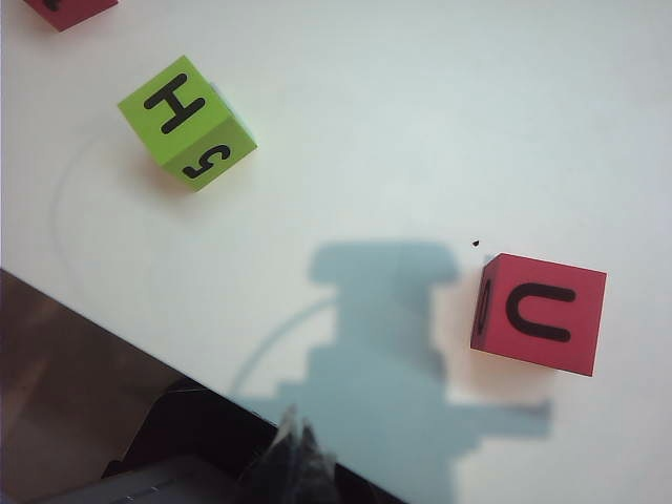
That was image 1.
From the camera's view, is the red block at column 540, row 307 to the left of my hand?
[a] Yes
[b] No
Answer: [b] No
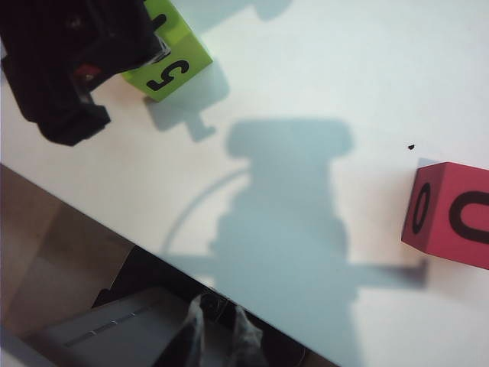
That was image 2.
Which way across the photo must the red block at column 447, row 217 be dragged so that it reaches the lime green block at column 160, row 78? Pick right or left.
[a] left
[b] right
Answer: [a] left
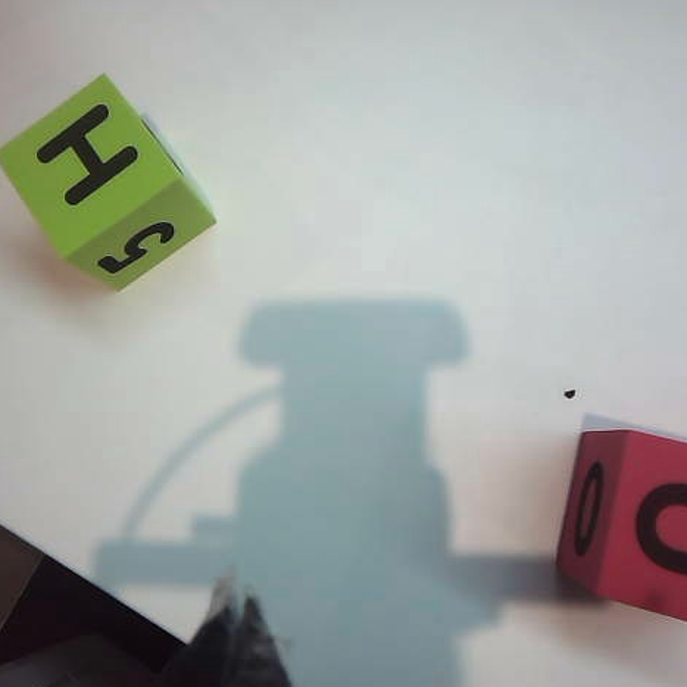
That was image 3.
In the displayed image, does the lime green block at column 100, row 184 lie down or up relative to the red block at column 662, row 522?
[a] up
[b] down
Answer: [a] up
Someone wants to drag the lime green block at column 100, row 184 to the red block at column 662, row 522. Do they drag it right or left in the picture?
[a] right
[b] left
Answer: [a] right
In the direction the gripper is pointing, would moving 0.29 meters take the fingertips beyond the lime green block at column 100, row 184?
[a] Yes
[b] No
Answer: [a] Yes
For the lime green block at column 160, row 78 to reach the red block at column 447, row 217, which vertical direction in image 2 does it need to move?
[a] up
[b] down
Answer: [b] down
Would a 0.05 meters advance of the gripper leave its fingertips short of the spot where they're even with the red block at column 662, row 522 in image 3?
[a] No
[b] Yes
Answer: [b] Yes
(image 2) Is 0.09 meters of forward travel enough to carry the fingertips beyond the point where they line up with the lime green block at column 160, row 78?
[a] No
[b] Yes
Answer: [a] No
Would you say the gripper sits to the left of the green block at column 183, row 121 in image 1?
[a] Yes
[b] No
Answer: [b] No
